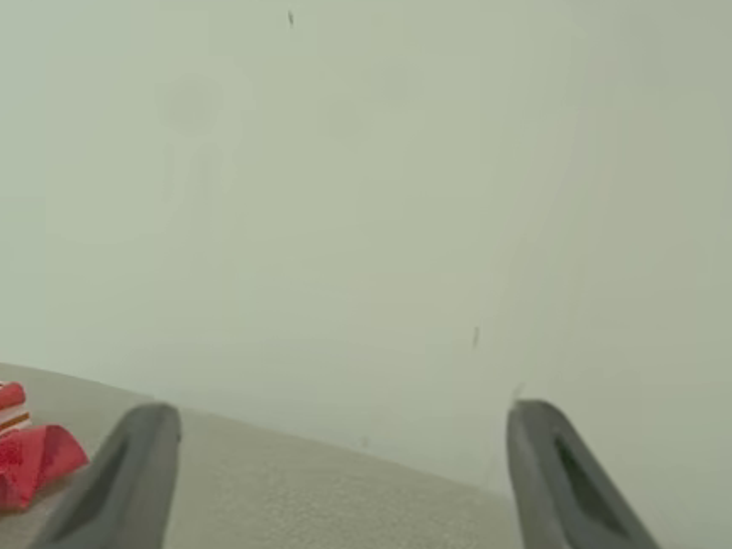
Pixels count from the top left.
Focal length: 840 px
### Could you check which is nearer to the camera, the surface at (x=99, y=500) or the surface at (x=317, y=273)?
the surface at (x=99, y=500)

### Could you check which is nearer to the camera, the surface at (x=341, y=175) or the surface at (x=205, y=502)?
the surface at (x=205, y=502)

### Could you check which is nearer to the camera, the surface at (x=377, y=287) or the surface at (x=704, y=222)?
the surface at (x=704, y=222)

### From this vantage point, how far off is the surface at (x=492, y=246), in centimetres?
57 centimetres

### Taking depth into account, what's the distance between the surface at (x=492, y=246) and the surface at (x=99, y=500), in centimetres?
48 centimetres

